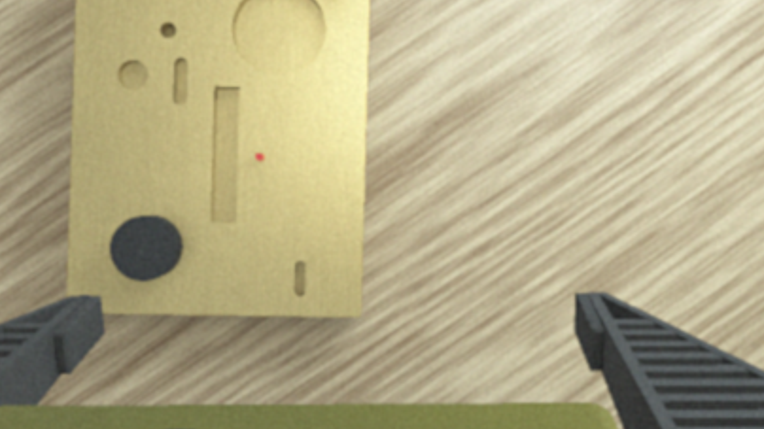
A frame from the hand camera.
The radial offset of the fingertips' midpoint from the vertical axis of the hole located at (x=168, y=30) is 16.1cm.
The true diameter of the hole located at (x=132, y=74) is 1.7cm.
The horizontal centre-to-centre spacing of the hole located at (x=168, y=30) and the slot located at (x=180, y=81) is 3.1cm.
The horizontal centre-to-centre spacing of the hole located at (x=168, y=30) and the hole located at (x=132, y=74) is 3.3cm.
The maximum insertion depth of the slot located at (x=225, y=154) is 1.0cm.
